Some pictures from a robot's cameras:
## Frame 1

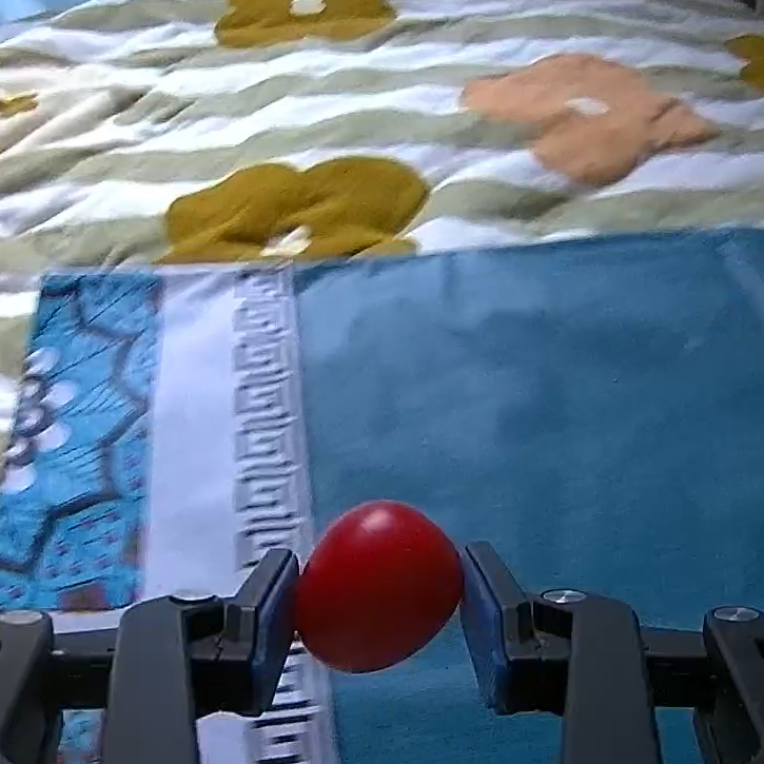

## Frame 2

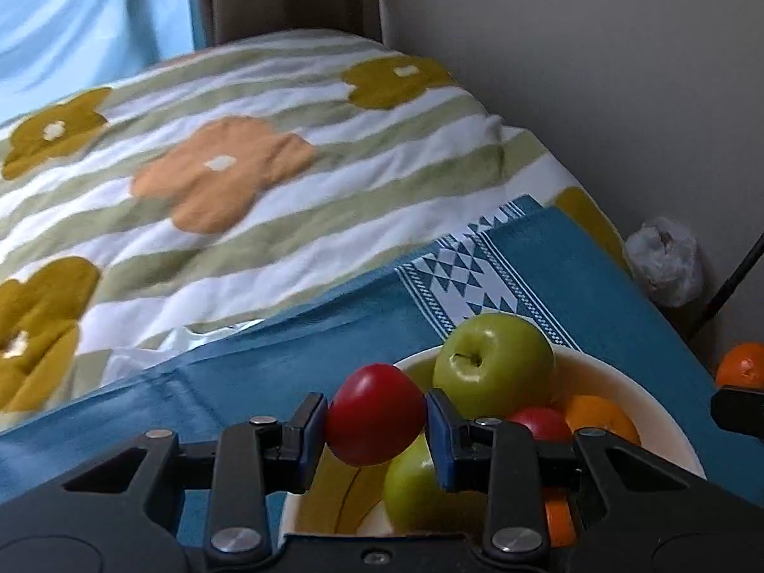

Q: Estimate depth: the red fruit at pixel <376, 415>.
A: 13.3 cm.
